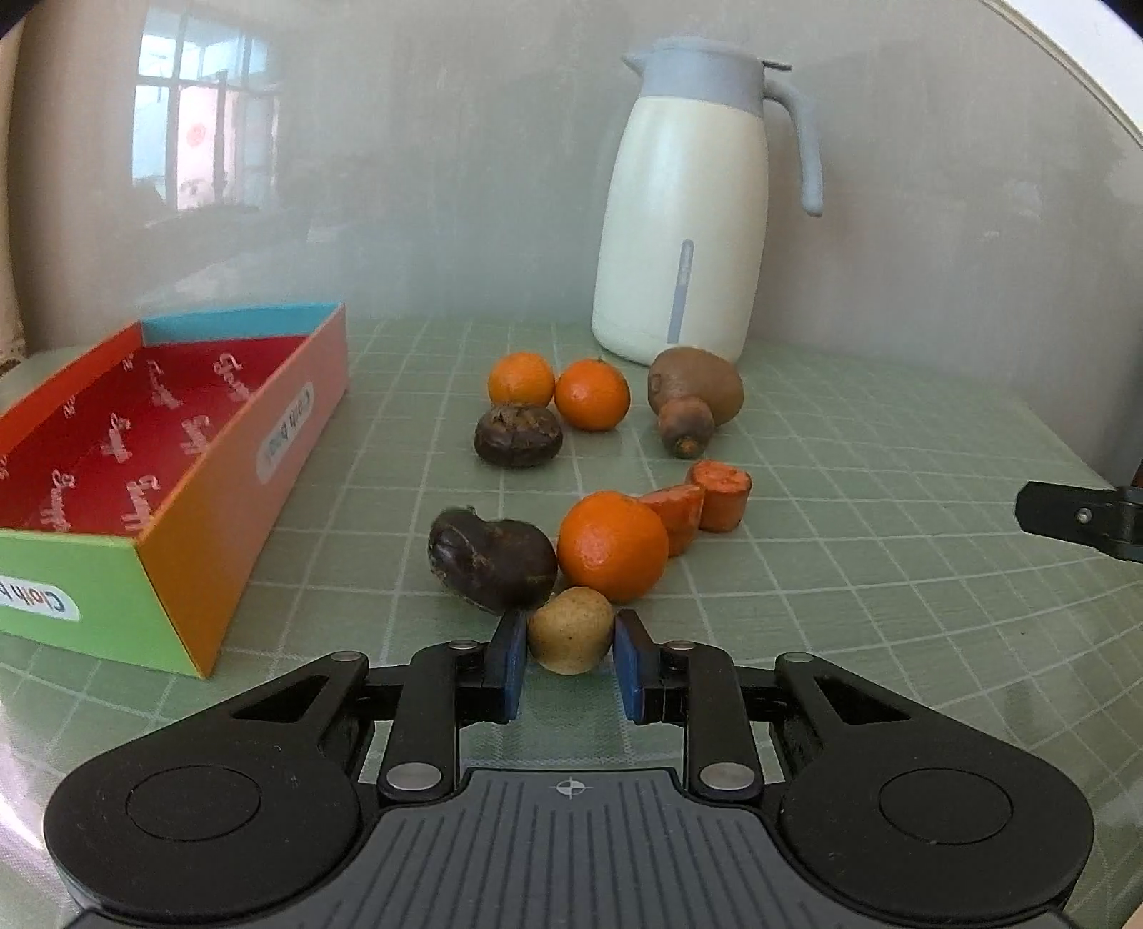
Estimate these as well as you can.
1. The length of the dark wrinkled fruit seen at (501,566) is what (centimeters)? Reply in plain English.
I'd guess 4.2cm.
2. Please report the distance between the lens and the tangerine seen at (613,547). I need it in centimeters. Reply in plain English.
That's 17.4cm.
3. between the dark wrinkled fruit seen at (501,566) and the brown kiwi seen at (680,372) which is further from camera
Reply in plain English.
I'd go with the brown kiwi.
